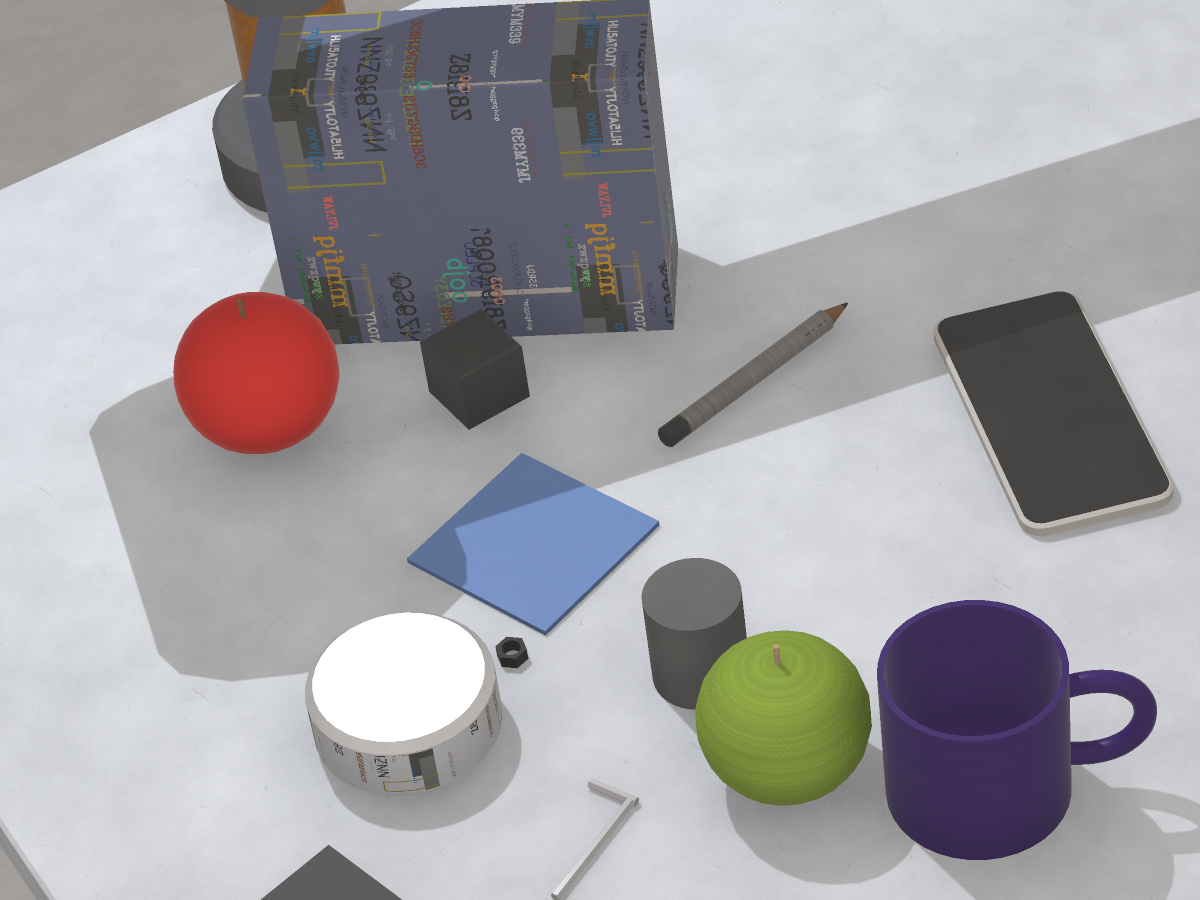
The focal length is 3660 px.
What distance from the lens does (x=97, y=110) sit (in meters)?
3.354

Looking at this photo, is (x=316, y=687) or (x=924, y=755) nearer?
(x=924, y=755)

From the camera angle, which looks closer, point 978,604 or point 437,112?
point 978,604

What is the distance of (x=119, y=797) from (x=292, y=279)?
301 mm

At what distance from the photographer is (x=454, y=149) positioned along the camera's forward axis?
1737 mm

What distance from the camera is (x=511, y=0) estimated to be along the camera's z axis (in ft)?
6.631

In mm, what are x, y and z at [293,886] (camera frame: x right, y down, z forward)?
(-132, 188, 1576)

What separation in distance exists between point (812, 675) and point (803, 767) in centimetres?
3.9

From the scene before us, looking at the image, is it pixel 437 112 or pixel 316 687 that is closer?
pixel 316 687

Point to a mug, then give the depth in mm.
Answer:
(981,694), 1592 mm

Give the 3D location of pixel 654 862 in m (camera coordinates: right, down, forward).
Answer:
(0.023, 0.177, 1.569)

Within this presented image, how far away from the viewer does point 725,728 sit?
5.075 ft

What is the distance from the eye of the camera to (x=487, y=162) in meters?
1.742

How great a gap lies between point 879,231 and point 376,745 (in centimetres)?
42.7

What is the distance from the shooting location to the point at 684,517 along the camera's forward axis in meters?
1.717

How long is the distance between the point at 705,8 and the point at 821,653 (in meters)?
0.551

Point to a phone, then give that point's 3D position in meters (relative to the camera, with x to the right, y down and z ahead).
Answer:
[1052, 414], at (0.214, -0.017, 1.730)

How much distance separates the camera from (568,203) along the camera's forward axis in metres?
1.757

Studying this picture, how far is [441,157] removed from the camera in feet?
5.713
